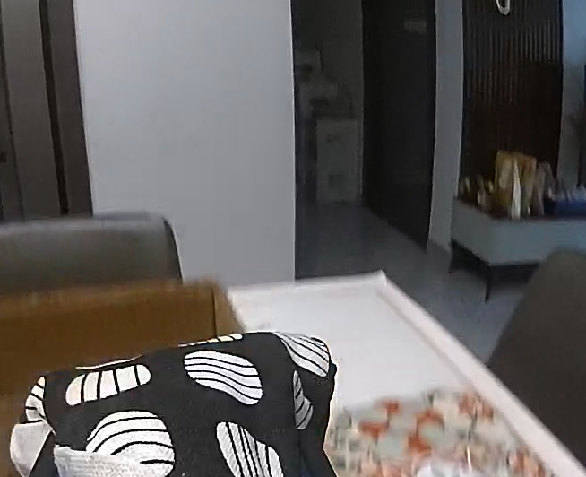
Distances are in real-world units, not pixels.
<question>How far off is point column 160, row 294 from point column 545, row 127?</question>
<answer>~278.3 cm.</answer>
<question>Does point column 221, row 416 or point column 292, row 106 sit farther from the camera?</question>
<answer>Point column 292, row 106.</answer>
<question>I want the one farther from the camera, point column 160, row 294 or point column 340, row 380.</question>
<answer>Point column 340, row 380.</answer>
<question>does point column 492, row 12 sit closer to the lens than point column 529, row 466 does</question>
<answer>Nope.</answer>
